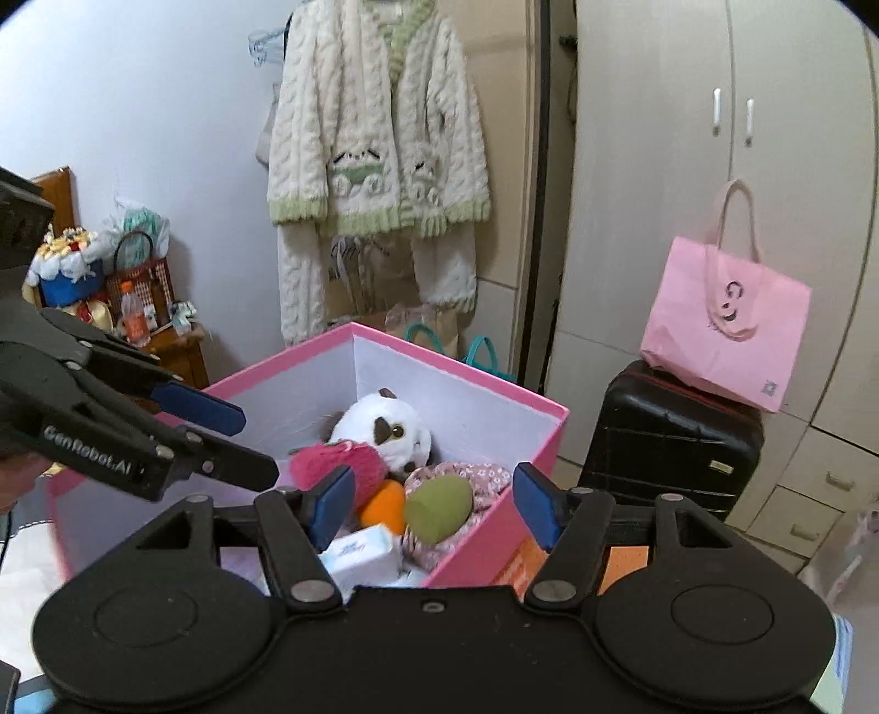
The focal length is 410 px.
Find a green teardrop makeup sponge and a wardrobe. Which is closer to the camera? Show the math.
Green teardrop makeup sponge: pixel (440, 504), depth ≈ 25.9 cm
Wardrobe: pixel (694, 95), depth ≈ 54.9 cm
Compare the depths: 25.9 < 54.9
Closer to the camera: green teardrop makeup sponge
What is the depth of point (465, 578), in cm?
19.4
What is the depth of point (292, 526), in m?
0.080
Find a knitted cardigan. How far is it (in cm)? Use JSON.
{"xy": [377, 135], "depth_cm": 77.9}
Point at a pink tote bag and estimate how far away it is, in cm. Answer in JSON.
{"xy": [728, 321], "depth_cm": 62.3}
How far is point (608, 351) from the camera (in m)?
0.933
